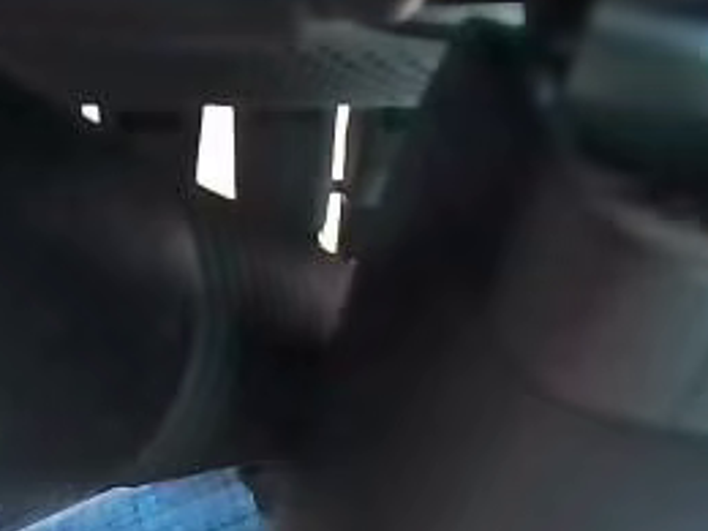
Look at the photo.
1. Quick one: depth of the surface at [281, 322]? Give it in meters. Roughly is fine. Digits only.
0.08
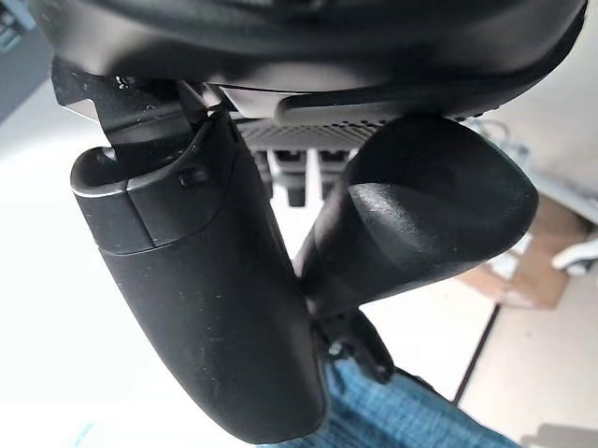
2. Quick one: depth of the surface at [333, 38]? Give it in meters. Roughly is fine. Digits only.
0.04
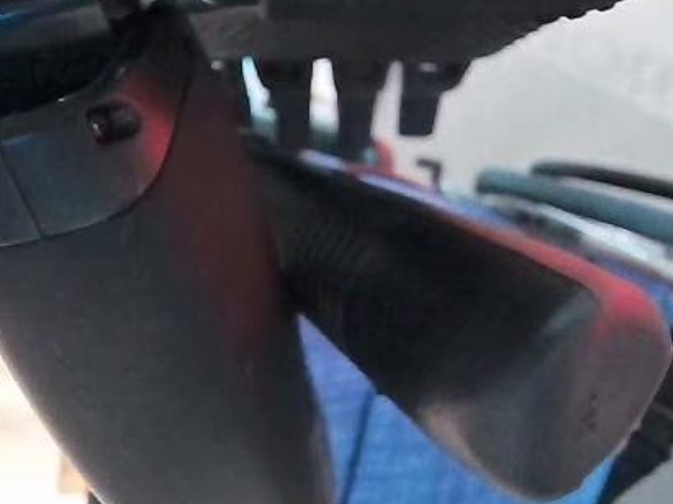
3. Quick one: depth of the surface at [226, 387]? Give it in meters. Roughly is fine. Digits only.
0.07
